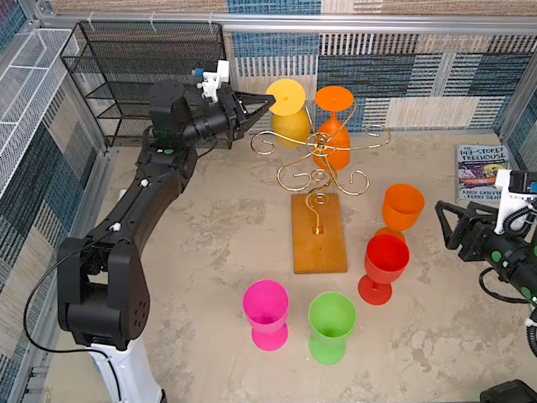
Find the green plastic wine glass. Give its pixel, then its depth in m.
(333, 316), 0.811 m
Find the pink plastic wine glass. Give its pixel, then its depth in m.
(266, 302), 0.811 m
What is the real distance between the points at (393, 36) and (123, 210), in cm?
78.8
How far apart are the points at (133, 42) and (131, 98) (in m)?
0.184
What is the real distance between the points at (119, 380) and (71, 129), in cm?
76.5
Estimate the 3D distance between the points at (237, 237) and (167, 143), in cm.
38.8
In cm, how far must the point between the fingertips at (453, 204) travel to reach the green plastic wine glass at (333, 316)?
31.5
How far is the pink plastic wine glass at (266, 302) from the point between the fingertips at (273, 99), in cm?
38.8
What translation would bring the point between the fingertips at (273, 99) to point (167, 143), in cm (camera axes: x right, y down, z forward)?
-17.4, 8.9, -7.9
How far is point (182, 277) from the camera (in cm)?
95.3
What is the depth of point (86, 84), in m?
1.120
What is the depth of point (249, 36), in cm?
102.9
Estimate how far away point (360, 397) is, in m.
0.799
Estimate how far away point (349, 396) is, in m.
0.803
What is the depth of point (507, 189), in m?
0.583
